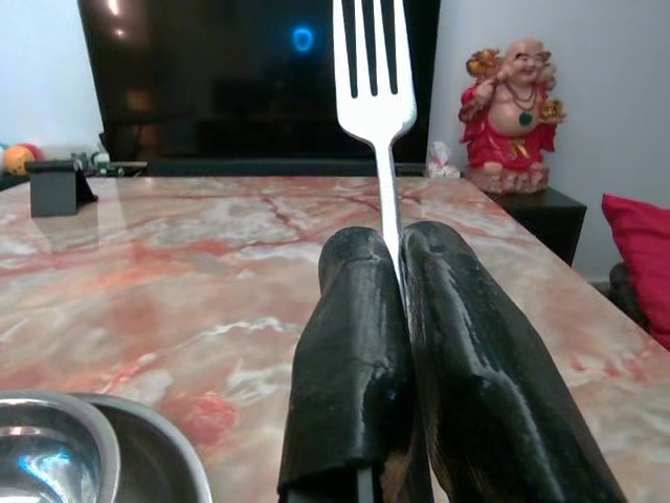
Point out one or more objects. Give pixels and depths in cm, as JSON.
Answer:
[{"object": "silver fork", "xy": [376, 113], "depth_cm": 11.7}]

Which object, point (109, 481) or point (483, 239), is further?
point (483, 239)

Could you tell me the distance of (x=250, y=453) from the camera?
0.755 ft

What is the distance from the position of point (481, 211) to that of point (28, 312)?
56.5 cm

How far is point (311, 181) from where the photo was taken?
79.6 centimetres

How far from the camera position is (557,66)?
4.512ft

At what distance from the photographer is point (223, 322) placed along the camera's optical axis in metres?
0.351

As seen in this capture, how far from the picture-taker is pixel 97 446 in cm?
17.7

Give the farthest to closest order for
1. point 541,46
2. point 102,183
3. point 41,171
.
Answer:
point 541,46, point 102,183, point 41,171

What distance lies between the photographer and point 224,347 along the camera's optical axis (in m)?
0.318

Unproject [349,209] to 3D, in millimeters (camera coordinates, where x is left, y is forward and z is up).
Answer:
(-24, 634, 55)

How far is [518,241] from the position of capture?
1.703ft

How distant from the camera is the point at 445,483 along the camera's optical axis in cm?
6.6

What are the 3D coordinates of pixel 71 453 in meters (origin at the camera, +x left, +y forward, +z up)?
(0.116, 0.186, -0.093)

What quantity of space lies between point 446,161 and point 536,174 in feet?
0.903

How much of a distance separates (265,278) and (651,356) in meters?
0.331

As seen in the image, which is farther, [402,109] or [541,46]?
[541,46]

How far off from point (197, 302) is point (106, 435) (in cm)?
20.3
